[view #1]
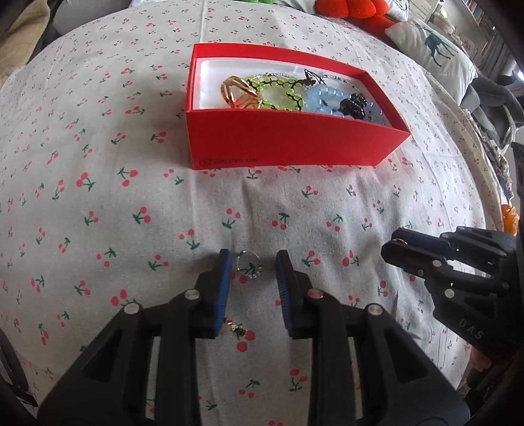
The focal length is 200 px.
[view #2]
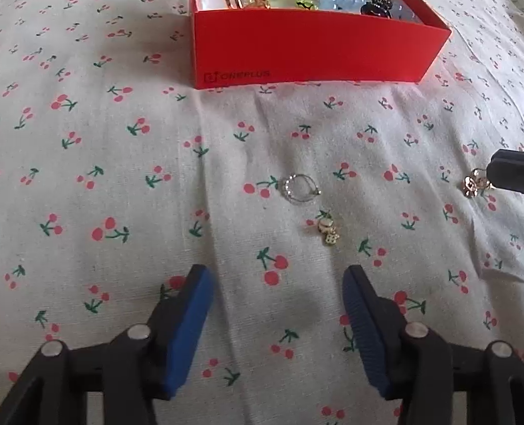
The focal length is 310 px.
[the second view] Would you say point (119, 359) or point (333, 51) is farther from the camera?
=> Point (333, 51) lies farther out.
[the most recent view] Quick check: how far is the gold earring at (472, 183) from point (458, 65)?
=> Just about 145 mm.
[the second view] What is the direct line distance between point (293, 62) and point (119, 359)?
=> Approximately 177 mm.
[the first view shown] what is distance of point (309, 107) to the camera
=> It's about 131 mm away.
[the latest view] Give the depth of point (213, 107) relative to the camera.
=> The camera is 167 mm from point (213, 107).
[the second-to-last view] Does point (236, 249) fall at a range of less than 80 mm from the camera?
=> No.
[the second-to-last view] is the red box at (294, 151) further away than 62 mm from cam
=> Yes.
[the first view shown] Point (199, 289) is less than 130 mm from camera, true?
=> Yes.
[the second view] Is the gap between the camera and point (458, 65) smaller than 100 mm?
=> No.
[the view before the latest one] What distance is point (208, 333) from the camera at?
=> It's 61 mm away.
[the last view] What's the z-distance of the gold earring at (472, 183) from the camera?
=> Somewhere near 168 mm.
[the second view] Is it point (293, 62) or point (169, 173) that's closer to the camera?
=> Point (169, 173).
